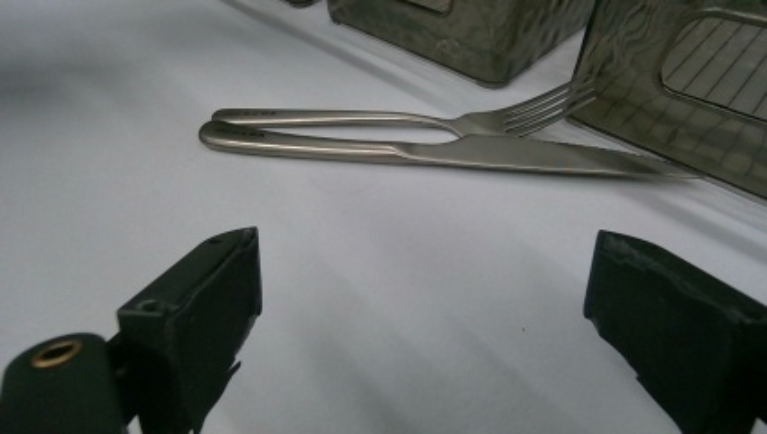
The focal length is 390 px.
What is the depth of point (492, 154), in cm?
17.7
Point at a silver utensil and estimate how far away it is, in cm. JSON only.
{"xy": [496, 152], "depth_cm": 17.7}
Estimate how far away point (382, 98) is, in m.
0.218
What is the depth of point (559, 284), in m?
0.137
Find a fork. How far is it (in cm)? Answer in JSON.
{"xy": [518, 120], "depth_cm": 19.1}
